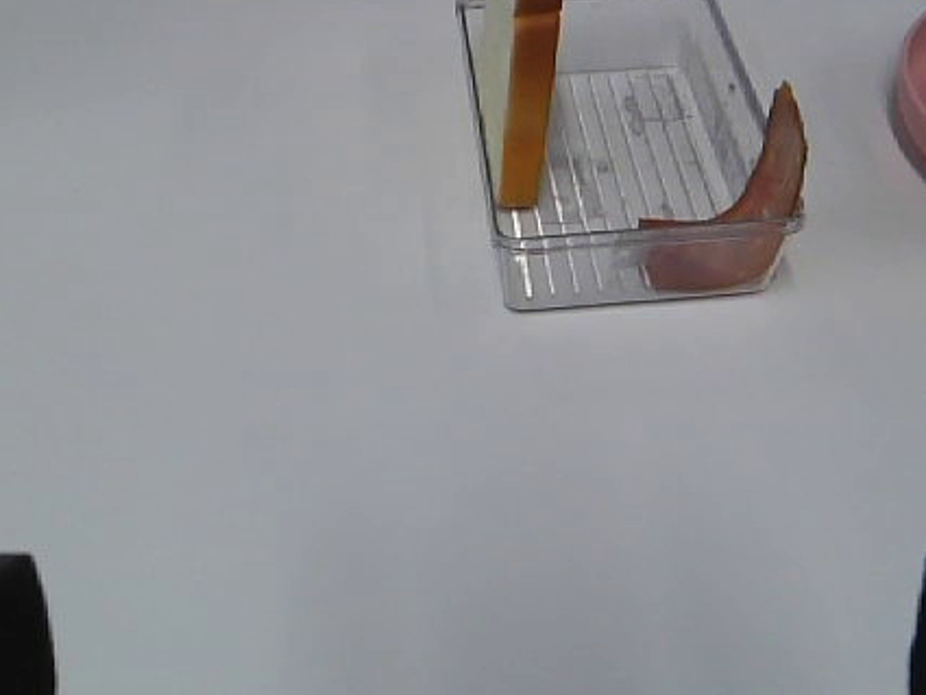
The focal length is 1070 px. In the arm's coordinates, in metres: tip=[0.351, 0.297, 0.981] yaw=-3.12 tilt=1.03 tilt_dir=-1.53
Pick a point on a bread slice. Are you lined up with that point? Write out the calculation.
Bread slice: pixel (513, 70)
Spot straight below the gripper: below the image
Gap right in the image: about 0.015 m
Gap up in the image: about 0.334 m
Image right, in the arm's axes = (cos(yaw), sin(yaw)) = (cos(-3.12), sin(-3.12)) = (-1.000, -0.022)
Image up, in the arm's axes = (-sin(yaw), cos(yaw)) = (0.022, -1.000)
Move = gap right * image right + gap up * image up = 0.015 * (-1.000, -0.022) + 0.334 * (0.022, -1.000) = (-0.008, -0.334) m
Goal = tip + move = (0.351, 0.297) + (-0.008, -0.334) = (0.343, -0.037) m
Distance to move = sqrt((-0.008)^2 + (-0.334)^2) = 0.334 m
Lined up (within 0.02 m)? 0.334 >= 0.02, so no
